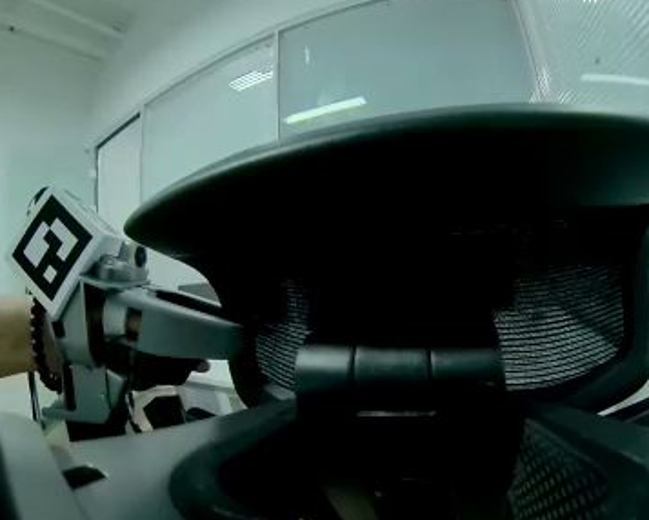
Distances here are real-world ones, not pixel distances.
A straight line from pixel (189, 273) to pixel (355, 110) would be 1.37 meters long.
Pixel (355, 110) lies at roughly 1.23 meters from the camera.
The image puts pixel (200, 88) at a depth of 1.68 meters.
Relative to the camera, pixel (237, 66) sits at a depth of 1.54 meters.
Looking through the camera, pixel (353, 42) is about 1.22 meters away.
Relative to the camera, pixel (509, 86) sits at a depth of 0.91 meters.
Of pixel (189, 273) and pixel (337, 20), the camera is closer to pixel (337, 20).
